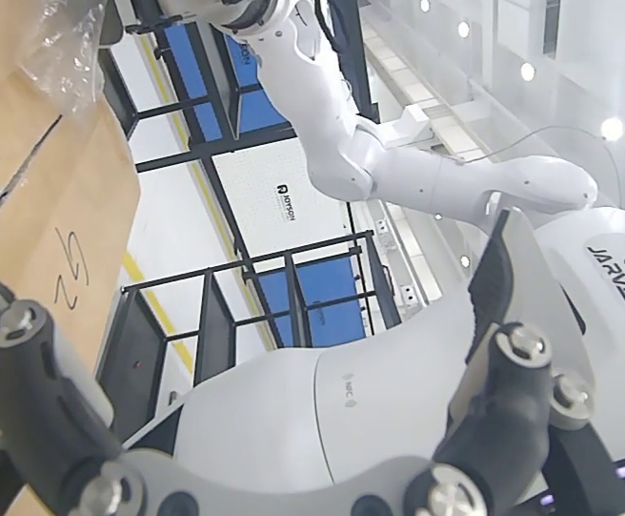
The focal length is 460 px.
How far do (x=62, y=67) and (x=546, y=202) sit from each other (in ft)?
1.878

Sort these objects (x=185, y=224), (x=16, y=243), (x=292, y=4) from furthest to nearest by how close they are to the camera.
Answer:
1. (x=185, y=224)
2. (x=292, y=4)
3. (x=16, y=243)

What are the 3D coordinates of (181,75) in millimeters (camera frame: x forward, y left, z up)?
(2998, 913, 1264)

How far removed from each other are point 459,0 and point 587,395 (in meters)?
6.826

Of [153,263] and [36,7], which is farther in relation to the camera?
[153,263]

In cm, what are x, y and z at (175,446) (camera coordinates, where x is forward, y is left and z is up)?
(58.8, 17.1, -23.4)

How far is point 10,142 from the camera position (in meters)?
0.209

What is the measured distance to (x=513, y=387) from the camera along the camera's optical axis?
77 mm

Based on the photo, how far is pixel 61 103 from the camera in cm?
25.7

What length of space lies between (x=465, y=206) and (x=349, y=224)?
3.245m

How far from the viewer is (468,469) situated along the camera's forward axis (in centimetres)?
6.9

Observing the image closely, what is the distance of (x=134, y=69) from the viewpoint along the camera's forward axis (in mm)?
2673

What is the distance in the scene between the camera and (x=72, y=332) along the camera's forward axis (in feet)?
0.818

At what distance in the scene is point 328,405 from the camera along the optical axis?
1.700ft

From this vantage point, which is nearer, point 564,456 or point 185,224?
point 564,456

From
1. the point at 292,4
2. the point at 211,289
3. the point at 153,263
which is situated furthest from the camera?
the point at 153,263

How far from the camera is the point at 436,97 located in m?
6.417

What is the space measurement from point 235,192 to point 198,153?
248.2 cm

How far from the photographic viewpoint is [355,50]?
0.988 meters

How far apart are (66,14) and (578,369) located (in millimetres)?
312

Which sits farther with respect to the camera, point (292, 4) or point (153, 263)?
point (153, 263)

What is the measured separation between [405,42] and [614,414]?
702.1 cm

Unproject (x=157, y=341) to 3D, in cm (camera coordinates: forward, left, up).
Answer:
(201.3, 67.8, -36.7)
